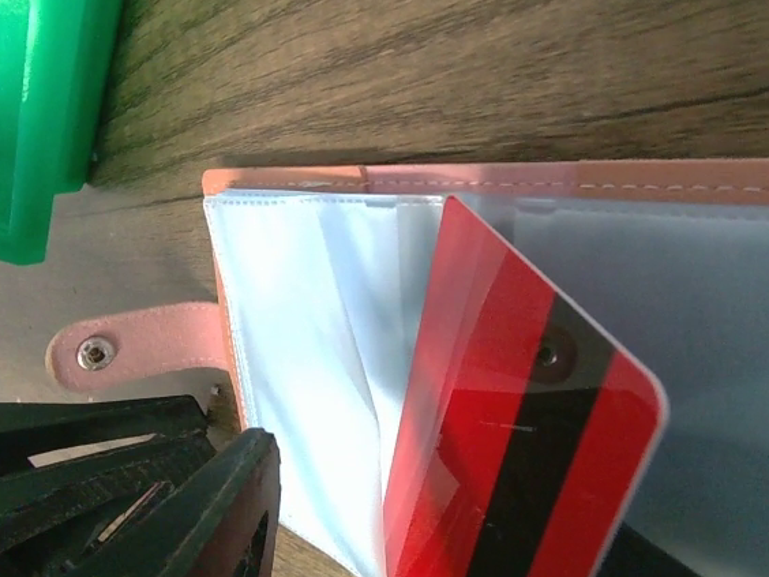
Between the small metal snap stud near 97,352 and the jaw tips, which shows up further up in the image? The small metal snap stud near 97,352
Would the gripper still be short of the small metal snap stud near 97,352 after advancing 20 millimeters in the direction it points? Yes
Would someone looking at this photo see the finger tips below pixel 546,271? Yes
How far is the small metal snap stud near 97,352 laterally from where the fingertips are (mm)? Left: 80 millimeters
